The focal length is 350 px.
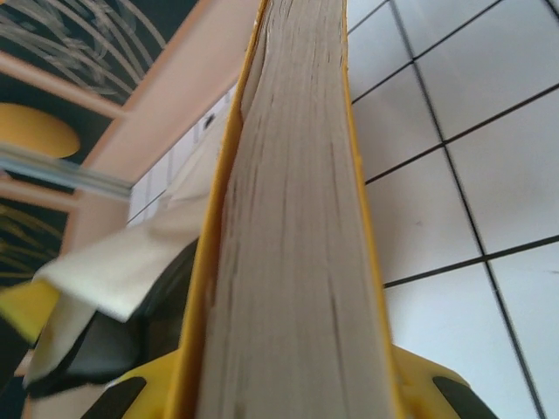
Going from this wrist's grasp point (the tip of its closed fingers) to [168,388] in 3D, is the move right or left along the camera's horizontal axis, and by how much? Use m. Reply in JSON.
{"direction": "left", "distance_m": 0.021}

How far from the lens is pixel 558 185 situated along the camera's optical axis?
0.220 m

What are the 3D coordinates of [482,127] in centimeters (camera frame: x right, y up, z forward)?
(15.8, 6.6, 26.5)

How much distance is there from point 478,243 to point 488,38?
17.1cm

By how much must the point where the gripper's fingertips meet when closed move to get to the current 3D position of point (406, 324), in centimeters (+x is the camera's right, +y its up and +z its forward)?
(9.8, -5.3, 17.6)

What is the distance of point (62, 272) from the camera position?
226 mm

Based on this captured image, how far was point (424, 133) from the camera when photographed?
30.1cm

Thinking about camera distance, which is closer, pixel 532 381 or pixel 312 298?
pixel 312 298

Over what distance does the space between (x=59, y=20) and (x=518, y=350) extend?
0.677m

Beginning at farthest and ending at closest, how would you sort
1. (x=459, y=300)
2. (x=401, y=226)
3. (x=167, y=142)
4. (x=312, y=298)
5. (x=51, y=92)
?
1. (x=167, y=142)
2. (x=51, y=92)
3. (x=401, y=226)
4. (x=459, y=300)
5. (x=312, y=298)

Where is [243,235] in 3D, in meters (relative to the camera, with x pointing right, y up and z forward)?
(-0.008, -0.005, 0.075)

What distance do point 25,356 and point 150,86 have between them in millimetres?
543

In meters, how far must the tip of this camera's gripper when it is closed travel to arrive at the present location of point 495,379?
0.198

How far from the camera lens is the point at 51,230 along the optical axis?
2.513 ft

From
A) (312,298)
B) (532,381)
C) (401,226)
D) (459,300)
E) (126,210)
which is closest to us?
(312,298)

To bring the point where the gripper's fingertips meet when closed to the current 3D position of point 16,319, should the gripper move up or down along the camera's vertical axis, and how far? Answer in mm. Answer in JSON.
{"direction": "down", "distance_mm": 26}

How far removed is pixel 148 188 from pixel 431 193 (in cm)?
64.2

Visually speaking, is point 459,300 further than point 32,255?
No

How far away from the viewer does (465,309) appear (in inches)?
9.48

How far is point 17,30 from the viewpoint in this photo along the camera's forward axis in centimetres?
52.1

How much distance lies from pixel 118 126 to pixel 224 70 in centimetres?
27.2

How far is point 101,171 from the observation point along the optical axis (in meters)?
0.849

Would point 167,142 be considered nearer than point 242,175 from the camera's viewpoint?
No

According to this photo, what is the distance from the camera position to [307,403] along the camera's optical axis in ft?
0.180

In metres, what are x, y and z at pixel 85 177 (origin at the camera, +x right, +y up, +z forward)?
(-0.477, 0.088, 0.843)

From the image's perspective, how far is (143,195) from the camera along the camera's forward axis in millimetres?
783

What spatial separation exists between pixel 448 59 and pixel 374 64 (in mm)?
84
